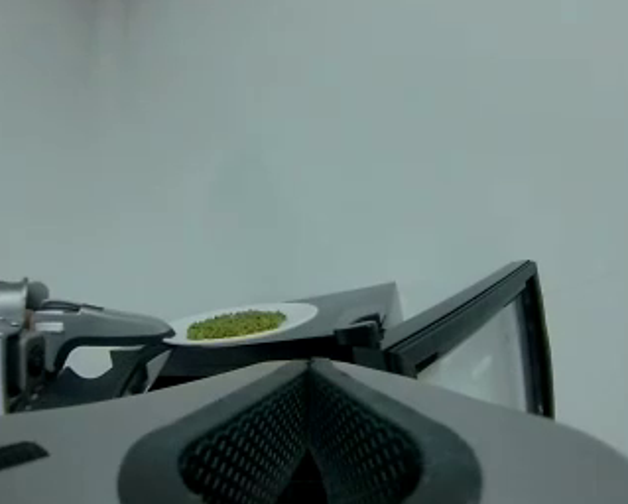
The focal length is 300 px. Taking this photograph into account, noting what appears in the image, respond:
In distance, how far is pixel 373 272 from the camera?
1.946 ft

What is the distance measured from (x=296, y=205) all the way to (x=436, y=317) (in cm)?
43.5

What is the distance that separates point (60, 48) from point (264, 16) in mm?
793

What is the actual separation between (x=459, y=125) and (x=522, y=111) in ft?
0.435

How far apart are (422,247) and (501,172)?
210mm

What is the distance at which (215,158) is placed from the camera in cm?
69.7

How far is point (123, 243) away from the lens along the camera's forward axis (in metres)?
0.813

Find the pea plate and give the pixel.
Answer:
[239, 323]

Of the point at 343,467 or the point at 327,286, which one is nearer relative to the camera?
the point at 343,467

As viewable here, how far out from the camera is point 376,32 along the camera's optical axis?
0.548 m

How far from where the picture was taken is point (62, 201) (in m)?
0.732

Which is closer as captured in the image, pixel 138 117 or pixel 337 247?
pixel 337 247

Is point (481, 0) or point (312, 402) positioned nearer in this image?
point (312, 402)

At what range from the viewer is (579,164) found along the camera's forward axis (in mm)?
442

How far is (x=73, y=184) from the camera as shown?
0.769 m

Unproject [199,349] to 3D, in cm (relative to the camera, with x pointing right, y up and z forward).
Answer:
(-12.6, -11.1, 31.6)

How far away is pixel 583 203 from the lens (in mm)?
447

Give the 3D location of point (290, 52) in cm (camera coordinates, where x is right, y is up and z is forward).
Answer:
(-5.7, 48.2, 61.7)
